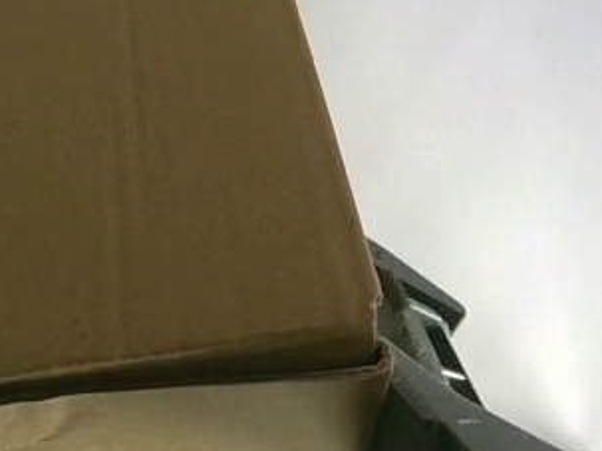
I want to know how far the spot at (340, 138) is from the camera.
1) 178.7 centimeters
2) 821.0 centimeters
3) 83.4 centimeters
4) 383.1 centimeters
3
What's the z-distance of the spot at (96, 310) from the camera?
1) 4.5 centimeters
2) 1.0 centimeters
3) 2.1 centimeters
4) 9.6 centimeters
4
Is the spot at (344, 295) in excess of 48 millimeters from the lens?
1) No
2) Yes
2
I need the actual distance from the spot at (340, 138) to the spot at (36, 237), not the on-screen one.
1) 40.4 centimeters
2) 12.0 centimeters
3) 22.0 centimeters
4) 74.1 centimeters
4
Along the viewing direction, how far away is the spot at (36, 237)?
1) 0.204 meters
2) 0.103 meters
2
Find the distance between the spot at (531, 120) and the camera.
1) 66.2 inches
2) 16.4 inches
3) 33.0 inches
3
